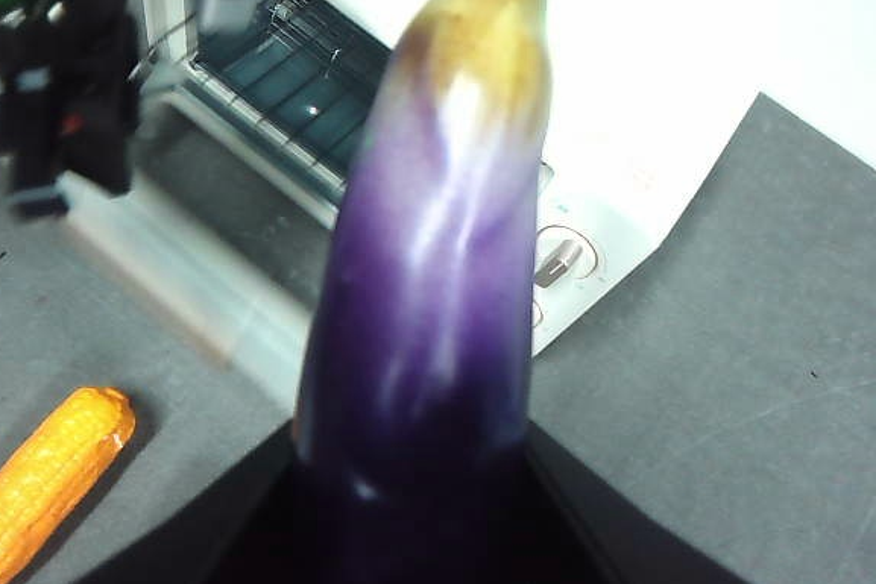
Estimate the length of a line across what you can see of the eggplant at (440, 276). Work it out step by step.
Real size ≈ 2.7 cm
Edge pixels: (327, 272), (532, 281)
Apparent size = √((532 − 327)² + (281 − 272)²) = 205 px
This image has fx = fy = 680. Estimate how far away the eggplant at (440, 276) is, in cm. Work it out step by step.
Distance = focal length × real size / apparent size = 680 × 2.7 / 205 = 9.0 cm
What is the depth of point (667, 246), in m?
0.606
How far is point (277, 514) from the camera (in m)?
0.097
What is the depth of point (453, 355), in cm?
8.4
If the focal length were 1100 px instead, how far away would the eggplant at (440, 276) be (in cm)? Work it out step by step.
Distance = focal length × real size / apparent size = 1100 × 2.7 / 205 = 14.5 cm
